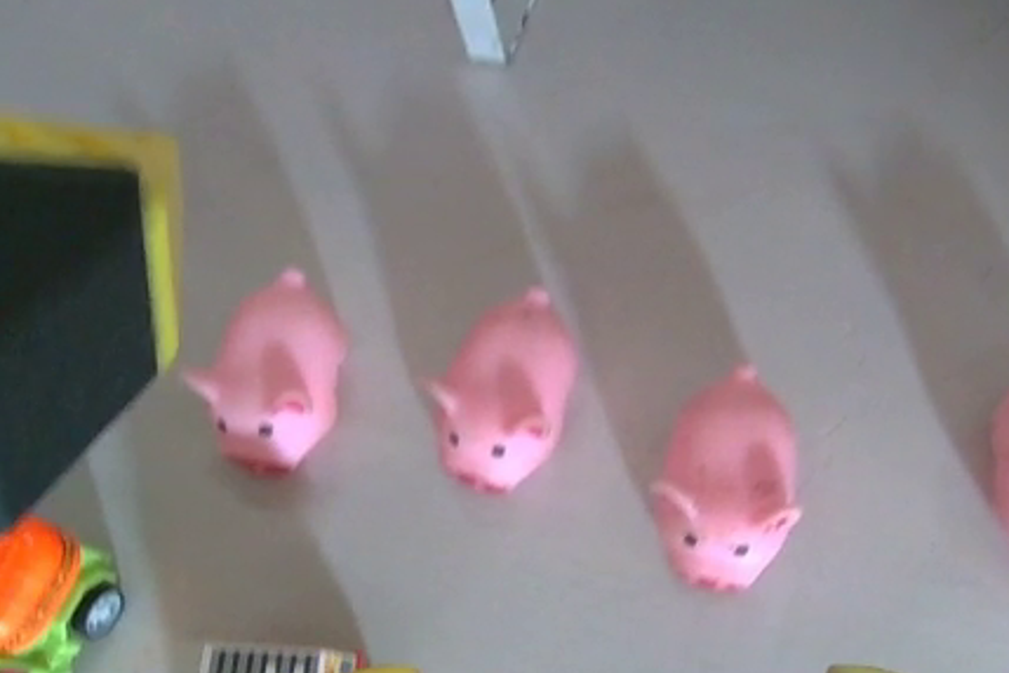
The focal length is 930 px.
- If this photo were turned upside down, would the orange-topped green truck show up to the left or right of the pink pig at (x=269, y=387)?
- Right
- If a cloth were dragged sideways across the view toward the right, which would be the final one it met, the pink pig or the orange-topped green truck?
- The pink pig
